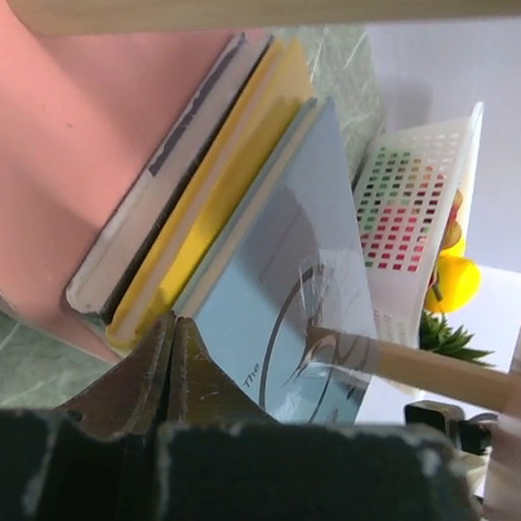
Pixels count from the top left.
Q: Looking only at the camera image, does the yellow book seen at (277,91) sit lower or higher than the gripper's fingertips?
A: higher
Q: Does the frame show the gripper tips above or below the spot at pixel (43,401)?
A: above
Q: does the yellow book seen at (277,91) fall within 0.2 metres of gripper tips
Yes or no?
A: yes
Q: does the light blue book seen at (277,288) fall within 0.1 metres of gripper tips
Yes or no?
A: yes
